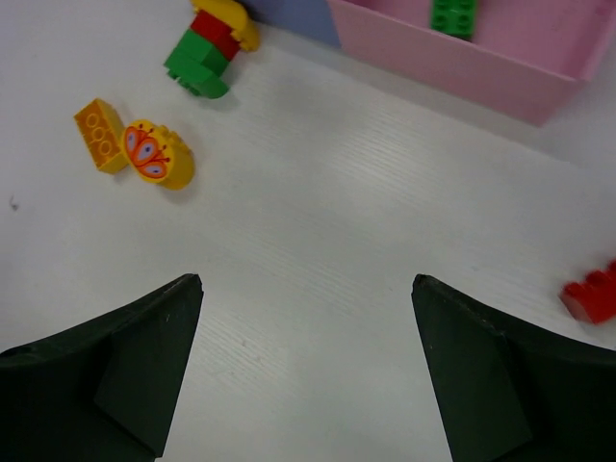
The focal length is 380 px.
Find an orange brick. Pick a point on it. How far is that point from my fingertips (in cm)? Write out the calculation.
Where the fingertips would meet: pixel (304, 282), depth: about 14.9 cm
Orange brick: pixel (99, 133), depth: about 35.2 cm
Forward = object depth - fingertip depth = 35.2 - 14.9 = 20.3 cm
Right of the fingertips: about -19.2 cm
Down from the fingertips: about -11.1 cm
Total distance = sqrt(forward^2 + right^2 + down^2) = sqrt(20.3^2 + (-19.2)^2 + (-11.1)^2) = 30.1 cm
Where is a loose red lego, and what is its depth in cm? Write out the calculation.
Pixel: (591, 294)
Edge pixels: (586, 274), (609, 320)
Size in the image = sqrt((609 - 586)^2 + (320 - 274)^2) = 51 px
Actual size: about 3.2 cm
Distance from the camera = focal length * actual size / size in the image = 380 * 3.2 / 51 = 23.8 cm
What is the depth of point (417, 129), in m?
0.296
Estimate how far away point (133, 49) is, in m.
0.371
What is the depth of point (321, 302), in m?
0.301
